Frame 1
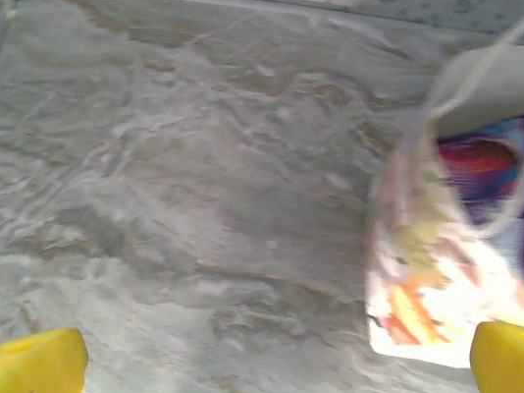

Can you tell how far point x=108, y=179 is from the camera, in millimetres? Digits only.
453
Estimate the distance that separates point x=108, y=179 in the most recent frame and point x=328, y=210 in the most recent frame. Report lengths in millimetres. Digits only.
262
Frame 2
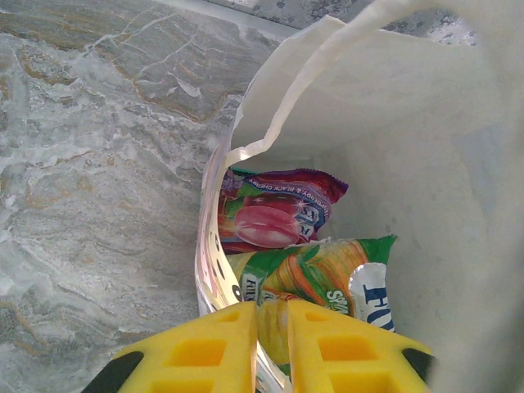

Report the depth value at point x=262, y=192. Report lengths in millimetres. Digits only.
261
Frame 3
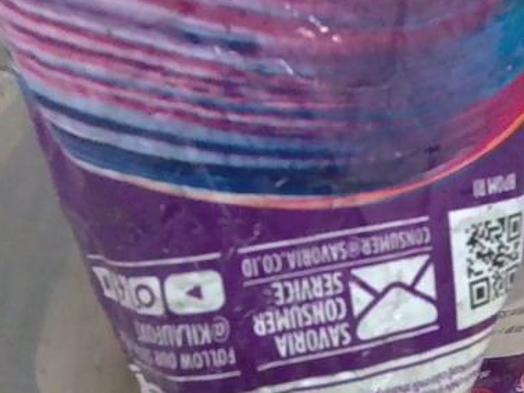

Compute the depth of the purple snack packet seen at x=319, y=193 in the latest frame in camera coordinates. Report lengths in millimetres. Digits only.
51
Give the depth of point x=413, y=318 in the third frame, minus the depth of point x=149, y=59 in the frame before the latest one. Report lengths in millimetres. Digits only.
-306
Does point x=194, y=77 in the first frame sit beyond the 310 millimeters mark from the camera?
Yes.
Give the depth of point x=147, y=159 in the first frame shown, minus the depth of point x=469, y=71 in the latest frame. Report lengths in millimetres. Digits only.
413
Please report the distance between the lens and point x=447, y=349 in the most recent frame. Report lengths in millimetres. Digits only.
55
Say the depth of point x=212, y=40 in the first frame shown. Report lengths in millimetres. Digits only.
527
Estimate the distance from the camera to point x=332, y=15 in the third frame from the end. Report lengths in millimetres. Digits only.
561
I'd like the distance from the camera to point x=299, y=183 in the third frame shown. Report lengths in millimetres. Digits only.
50
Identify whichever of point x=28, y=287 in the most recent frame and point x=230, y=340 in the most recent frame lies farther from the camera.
point x=28, y=287 in the most recent frame
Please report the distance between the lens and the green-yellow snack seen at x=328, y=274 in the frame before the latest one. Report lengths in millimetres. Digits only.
205
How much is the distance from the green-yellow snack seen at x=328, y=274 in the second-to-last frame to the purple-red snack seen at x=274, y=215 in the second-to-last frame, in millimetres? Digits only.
66
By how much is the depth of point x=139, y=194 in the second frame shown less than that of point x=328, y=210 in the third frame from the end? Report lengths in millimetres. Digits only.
130
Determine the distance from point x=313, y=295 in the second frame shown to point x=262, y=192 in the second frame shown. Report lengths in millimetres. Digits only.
93
